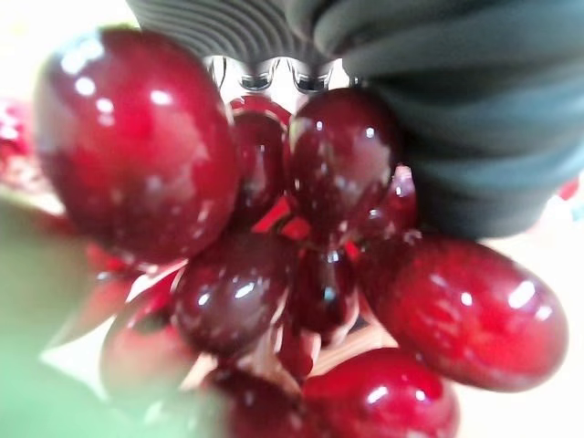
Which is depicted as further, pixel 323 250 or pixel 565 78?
pixel 323 250

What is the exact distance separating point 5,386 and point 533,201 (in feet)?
0.356

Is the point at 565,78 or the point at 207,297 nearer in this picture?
the point at 565,78

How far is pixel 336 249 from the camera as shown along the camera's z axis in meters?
0.080

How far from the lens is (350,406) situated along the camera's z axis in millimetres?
74

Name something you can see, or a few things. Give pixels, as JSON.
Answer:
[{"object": "grapes", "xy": [274, 274]}]

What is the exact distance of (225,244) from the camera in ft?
0.234

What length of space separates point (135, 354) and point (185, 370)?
0.040 ft

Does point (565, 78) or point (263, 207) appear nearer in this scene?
point (565, 78)

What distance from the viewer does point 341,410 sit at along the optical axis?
0.242 ft

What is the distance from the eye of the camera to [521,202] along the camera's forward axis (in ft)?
0.198

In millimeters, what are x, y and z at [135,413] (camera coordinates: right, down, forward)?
(-35, 38, 61)

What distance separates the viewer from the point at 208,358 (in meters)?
0.073

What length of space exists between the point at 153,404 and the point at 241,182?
2.17 inches

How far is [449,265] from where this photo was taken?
68mm

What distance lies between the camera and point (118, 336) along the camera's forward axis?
6.8 cm

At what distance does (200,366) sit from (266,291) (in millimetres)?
25

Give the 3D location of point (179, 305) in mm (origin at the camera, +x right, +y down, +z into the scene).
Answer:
(-29, 17, 69)
